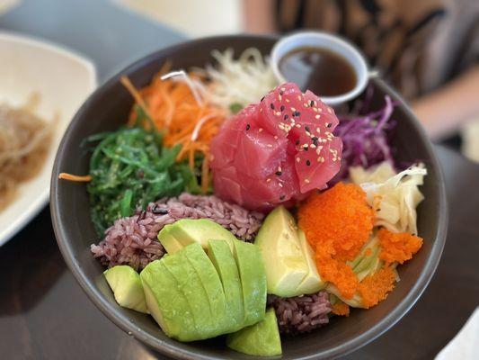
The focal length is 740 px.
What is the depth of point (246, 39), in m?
0.48
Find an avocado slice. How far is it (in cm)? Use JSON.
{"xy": [192, 292], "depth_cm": 35.5}
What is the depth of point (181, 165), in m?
0.43
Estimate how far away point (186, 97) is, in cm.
47.4
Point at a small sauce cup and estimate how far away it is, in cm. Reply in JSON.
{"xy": [328, 46], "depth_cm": 48.3}
